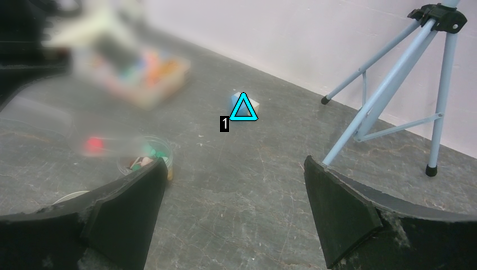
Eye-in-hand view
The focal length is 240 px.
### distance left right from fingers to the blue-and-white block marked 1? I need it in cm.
right: 1.5 centimetres

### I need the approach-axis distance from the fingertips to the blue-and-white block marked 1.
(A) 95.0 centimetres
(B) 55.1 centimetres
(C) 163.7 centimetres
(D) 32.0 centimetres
(D)

